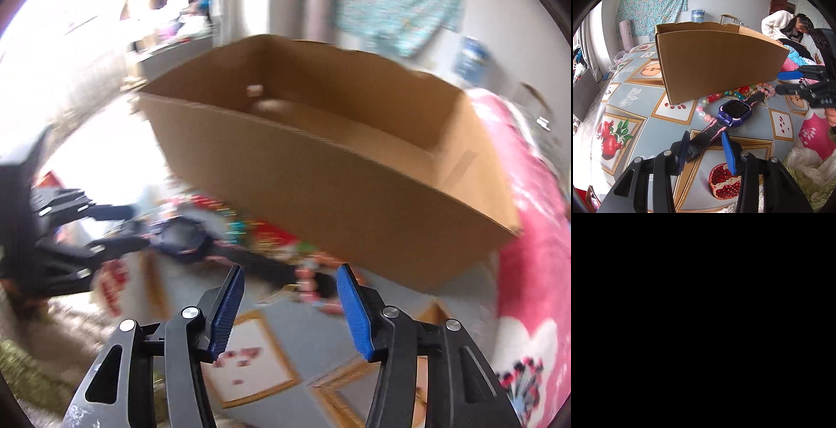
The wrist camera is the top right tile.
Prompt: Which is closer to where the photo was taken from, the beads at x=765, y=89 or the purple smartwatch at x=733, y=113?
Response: Looks like the purple smartwatch.

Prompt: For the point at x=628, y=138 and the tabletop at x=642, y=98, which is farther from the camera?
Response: The tabletop at x=642, y=98 sits farther back.

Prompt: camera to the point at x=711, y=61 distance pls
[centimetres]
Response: 13.6 cm or so.

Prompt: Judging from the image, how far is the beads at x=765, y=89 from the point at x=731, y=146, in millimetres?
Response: About 201 mm apart.

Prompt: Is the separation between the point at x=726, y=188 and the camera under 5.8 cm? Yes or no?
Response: No

